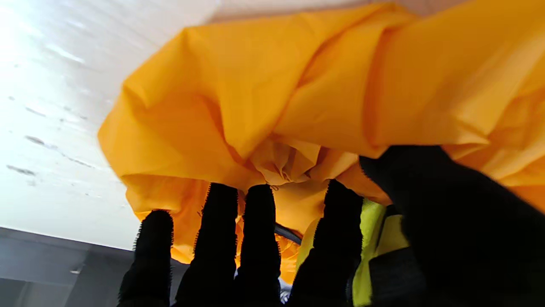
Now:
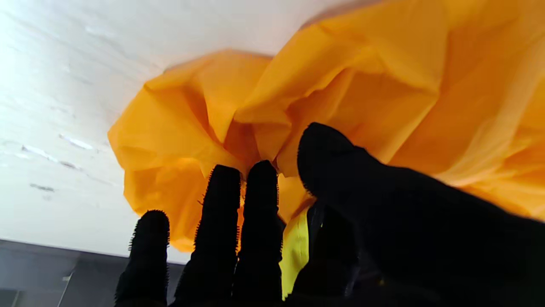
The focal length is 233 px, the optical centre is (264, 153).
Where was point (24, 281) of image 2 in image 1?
[34, 272]
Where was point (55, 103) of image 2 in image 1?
out of view
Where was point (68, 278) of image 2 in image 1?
[77, 271]
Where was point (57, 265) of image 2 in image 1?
[66, 258]
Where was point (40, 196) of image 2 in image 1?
[24, 181]
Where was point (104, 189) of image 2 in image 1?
[88, 174]
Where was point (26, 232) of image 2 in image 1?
[28, 222]
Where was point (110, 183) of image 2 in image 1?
[91, 165]
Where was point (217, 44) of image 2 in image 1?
out of view
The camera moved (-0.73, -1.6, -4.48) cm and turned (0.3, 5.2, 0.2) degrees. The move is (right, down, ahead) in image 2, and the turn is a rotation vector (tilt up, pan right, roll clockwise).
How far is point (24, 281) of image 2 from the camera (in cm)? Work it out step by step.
Match in image 1: (34, 272)
Lens distortion: too large to triangulate
Estimated depth ~ 38.5 cm
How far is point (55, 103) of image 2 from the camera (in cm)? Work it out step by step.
Match in image 1: out of view, so can't triangulate
Estimated depth ~ 12.5 cm
